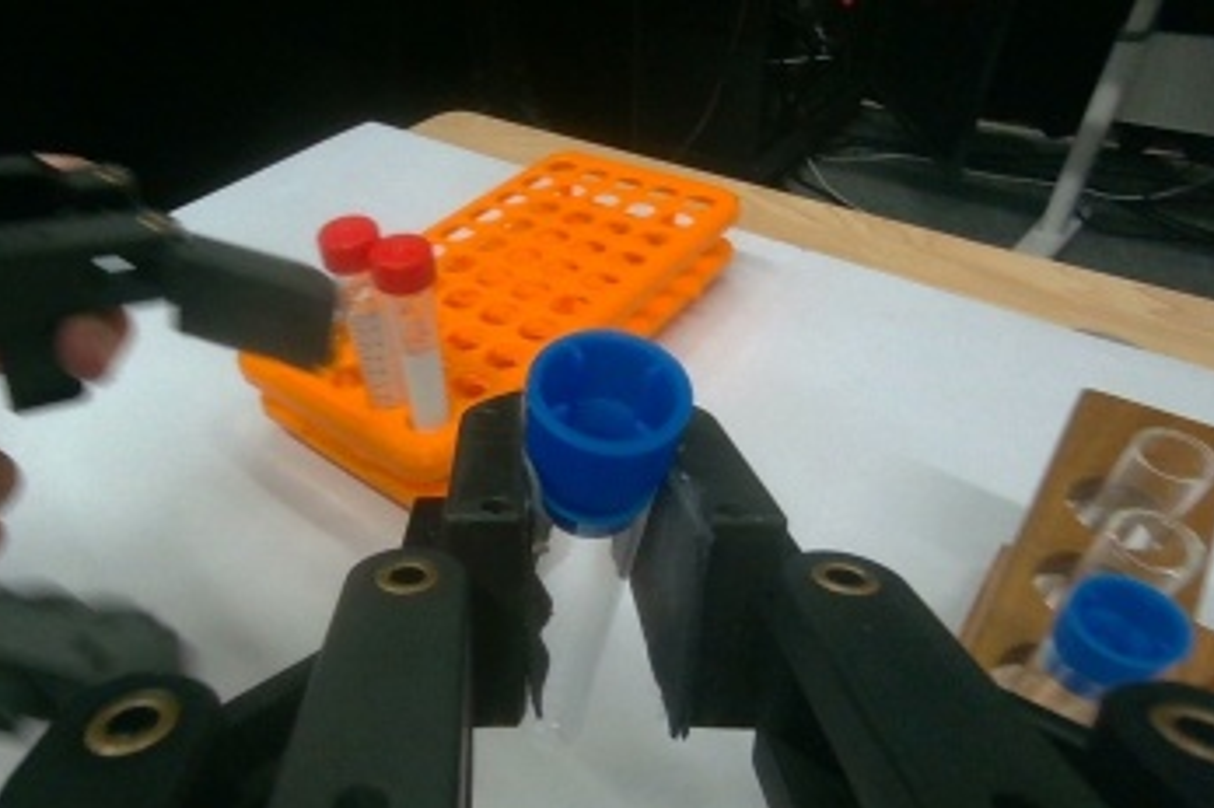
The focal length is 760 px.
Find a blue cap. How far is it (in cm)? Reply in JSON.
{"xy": [1121, 631], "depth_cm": 12.3}
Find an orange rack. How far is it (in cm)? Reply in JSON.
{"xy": [586, 246], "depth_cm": 37.6}
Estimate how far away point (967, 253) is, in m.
0.454
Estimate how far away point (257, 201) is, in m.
0.559
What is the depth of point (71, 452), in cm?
36.7
